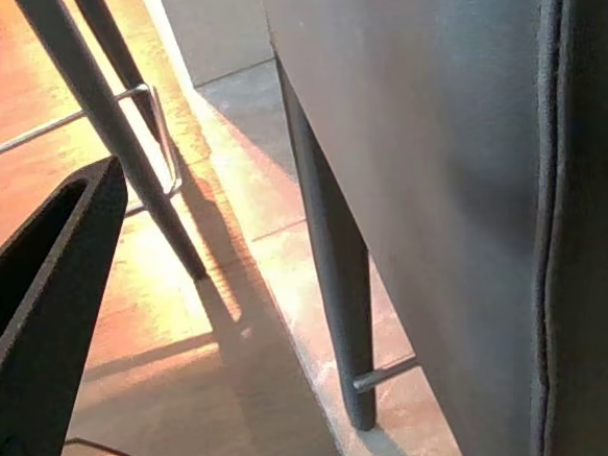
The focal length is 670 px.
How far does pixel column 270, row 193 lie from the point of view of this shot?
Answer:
117.7 cm
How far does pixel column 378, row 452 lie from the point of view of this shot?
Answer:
82.3 cm
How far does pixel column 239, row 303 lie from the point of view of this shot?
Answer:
103.1 cm
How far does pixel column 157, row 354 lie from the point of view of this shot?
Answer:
99.3 cm
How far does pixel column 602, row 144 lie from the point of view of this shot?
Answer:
15.8 cm
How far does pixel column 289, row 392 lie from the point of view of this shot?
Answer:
90.8 cm
